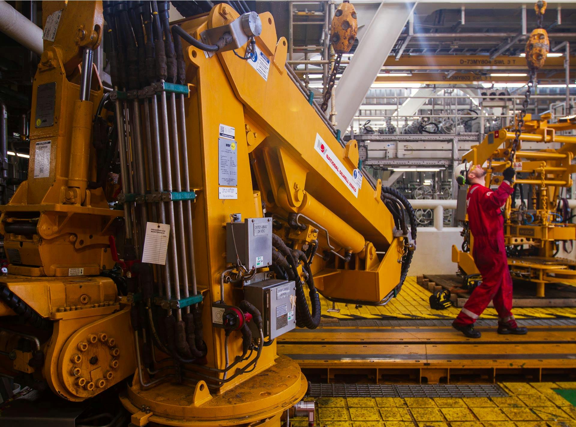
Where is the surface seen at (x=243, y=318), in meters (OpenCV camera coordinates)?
(-0.22, 0.52, 1.98)

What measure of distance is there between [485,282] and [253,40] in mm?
3539

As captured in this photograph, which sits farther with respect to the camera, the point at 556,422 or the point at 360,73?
the point at 360,73

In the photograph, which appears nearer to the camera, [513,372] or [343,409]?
[343,409]

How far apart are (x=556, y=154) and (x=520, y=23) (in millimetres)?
4133

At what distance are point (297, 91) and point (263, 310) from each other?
1.43m

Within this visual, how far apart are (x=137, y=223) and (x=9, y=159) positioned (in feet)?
18.3

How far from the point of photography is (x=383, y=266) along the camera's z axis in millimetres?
4008

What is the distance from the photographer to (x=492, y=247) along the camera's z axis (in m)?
4.29

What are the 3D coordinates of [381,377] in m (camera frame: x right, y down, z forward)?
(0.83, 1.46, 3.56)

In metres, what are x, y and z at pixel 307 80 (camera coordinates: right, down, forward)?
(0.32, -2.19, 6.57)

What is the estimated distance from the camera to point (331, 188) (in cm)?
309

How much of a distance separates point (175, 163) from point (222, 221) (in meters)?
0.38

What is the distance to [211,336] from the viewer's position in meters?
2.07

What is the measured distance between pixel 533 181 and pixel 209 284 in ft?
19.8

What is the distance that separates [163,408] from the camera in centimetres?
193

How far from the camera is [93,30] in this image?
86.4 inches

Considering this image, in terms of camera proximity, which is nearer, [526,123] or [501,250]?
[501,250]

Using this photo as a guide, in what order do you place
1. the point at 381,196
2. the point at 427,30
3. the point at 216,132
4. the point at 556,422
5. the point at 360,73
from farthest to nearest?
the point at 427,30 → the point at 360,73 → the point at 381,196 → the point at 556,422 → the point at 216,132

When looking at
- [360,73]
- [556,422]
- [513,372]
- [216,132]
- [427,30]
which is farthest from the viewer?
[427,30]

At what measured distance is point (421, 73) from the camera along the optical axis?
11.7 metres

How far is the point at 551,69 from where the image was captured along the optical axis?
11.3m

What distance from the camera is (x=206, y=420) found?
6.28 feet
